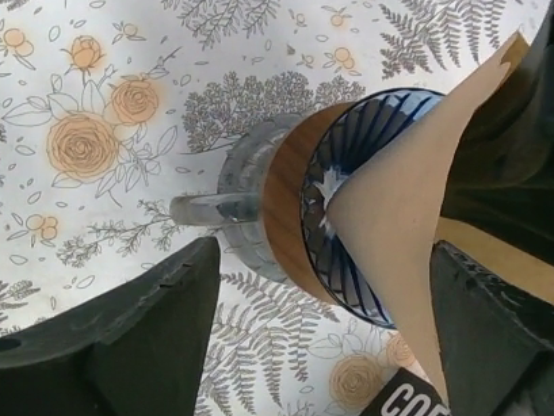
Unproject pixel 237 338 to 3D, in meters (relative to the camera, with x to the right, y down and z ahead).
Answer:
(-0.025, 0.084, 0.351)

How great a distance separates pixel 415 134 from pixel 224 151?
18.8 cm

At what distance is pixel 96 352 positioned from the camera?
0.075 metres

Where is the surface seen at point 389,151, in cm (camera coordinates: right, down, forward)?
(4.2, -2.1, 19.5)

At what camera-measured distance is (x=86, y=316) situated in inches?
3.63

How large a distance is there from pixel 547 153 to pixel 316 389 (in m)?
0.286

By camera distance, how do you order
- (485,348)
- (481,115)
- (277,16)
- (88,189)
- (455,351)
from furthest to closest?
(277,16) > (88,189) > (481,115) > (455,351) > (485,348)

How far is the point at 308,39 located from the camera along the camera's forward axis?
0.357 metres

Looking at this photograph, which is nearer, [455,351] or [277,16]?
[455,351]

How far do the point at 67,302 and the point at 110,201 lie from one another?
6.4 cm

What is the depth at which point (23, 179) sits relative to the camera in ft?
1.045

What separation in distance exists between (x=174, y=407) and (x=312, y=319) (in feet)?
0.846

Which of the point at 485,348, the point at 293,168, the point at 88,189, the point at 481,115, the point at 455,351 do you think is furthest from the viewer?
the point at 88,189

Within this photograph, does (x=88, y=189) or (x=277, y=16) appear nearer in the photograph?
(x=88, y=189)

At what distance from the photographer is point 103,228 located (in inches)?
12.98

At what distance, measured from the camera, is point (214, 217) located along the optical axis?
26.4cm

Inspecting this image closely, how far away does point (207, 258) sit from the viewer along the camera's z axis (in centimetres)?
13.7

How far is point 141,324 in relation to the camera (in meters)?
0.091

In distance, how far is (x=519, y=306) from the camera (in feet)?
0.297

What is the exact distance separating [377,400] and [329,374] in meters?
0.039

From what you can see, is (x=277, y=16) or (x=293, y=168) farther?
(x=277, y=16)

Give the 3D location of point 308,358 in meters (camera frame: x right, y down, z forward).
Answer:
(0.022, 0.102, 0.363)

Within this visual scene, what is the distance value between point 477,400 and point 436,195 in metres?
0.067
